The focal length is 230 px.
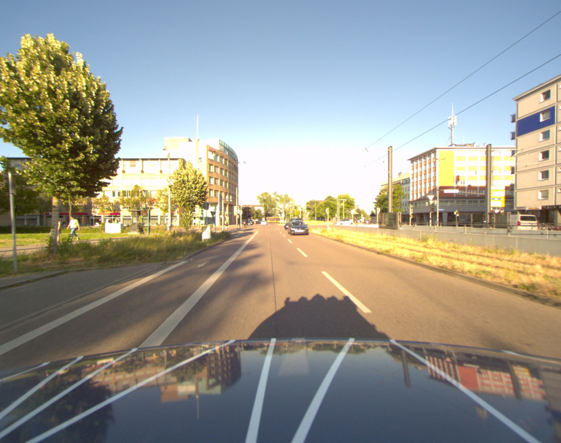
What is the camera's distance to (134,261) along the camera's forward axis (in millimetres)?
9288

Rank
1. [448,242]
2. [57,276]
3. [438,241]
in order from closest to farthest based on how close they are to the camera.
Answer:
[57,276], [448,242], [438,241]

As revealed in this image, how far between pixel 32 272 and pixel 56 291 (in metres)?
2.56

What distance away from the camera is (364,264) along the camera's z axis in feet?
27.1

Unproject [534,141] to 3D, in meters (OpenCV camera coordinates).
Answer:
(37.44, -11.79, 35.41)

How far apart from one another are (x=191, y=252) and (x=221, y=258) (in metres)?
2.27

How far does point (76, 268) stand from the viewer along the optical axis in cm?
777

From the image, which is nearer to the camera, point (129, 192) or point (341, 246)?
point (341, 246)

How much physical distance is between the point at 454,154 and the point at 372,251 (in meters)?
76.6

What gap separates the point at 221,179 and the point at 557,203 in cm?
6726

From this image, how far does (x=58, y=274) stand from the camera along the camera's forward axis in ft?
22.4

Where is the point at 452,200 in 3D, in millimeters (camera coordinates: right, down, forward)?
(49812, -6025, 68477)

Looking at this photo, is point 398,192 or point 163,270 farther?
point 398,192

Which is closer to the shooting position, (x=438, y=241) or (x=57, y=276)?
(x=57, y=276)

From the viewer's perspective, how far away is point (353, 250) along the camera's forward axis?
39.6ft

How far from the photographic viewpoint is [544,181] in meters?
34.1

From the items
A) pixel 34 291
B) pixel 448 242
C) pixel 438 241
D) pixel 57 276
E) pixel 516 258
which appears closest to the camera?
pixel 34 291

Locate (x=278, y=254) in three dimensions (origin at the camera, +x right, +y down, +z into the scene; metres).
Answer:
(-0.12, 1.61, 11.22)

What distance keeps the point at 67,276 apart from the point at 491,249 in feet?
49.0

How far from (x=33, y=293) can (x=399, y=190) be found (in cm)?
8824

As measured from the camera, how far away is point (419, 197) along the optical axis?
7658 centimetres

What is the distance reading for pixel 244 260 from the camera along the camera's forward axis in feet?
32.6

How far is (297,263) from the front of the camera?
882cm
